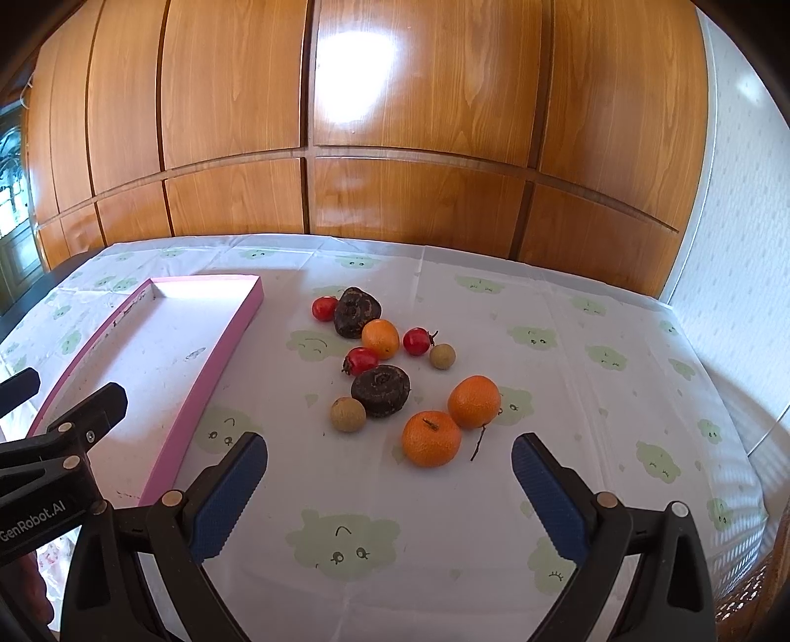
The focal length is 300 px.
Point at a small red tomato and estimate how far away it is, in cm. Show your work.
Pixel: (360, 359)
Edge pixels: (342, 368), (375, 352)
Apparent size = √((375 - 342)² + (368 - 352)²) = 37 px
Real size ≈ 3.1 cm
Depth = focal length · real size / apparent size = 300 · 3.1 / 37 = 25.1 cm
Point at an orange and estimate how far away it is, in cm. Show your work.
Pixel: (432, 435)
Edge pixels: (401, 439), (461, 439)
Apparent size = 461 - 401 = 60 px
Real size ≈ 3.9 cm
Depth = focal length · real size / apparent size = 300 · 3.9 / 60 = 19.5 cm
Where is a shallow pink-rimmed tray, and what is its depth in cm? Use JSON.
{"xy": [166, 344], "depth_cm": 26.3}
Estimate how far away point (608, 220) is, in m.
0.41
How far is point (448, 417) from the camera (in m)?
0.20
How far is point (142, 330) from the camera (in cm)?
27.6
